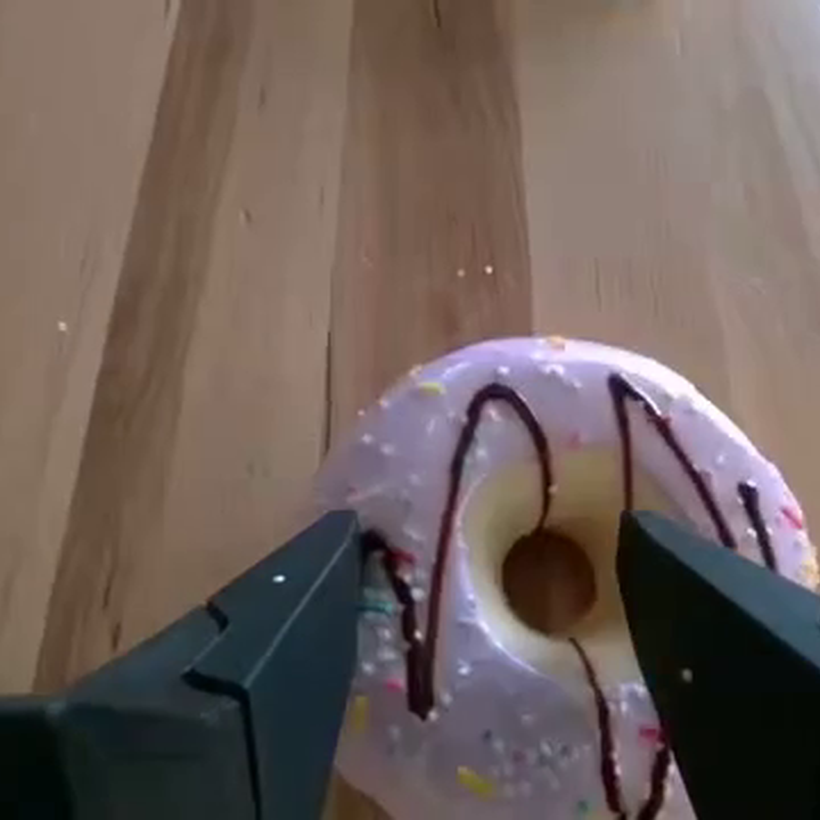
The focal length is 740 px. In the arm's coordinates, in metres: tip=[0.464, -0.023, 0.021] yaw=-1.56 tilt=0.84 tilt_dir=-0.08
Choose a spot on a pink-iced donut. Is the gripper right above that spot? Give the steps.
Pink-iced donut: at (556, 570)
Where the gripper would land: (506, 538)
Gap right in the picture ≈ 0.009 m
Gap up in the picture ≈ -0.003 m
Picture right, in the arm's axes = (cos(yaw), sin(yaw)) = (cos(-1.56), sin(-1.56)) = (0.011, -1.000)
Picture up, in the arm's axes = (-sin(yaw), cos(yaw)) = (1.000, 0.011)
Move = gap right * picture right + gap up * picture up = 0.009 * (0.011, -1.000) + (-0.003) * (1.000, 0.011) = (-0.003, -0.009) m
Target = tip + move = (0.464, -0.023) + (-0.003, -0.009) = (0.461, -0.032) m
Distance to move = sqrt((-0.003)^2 + (-0.009)^2) = 0.009 m
Lined up (within 0.02 m)? 0.009 < 0.02, so yes
